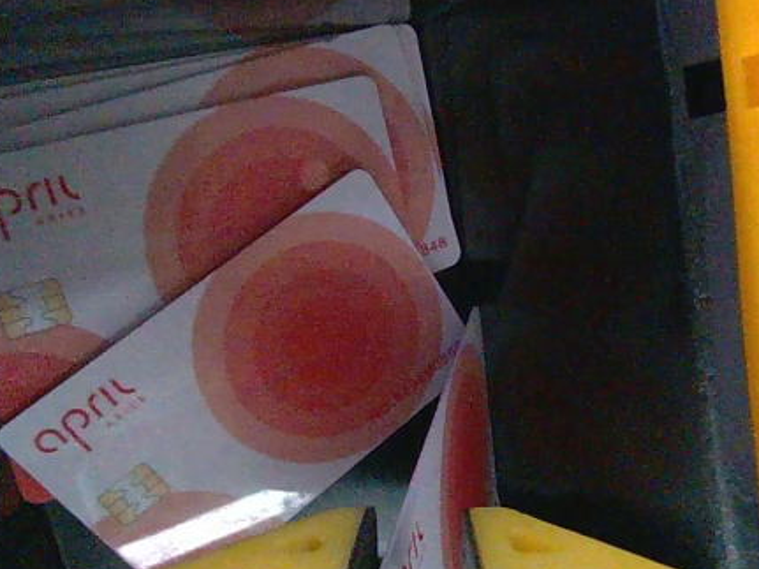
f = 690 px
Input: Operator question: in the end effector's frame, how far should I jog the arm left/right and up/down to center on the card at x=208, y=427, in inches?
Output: 1.7in to the left and 0.8in down
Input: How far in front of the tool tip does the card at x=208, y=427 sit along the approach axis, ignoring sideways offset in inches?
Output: About 1.5in
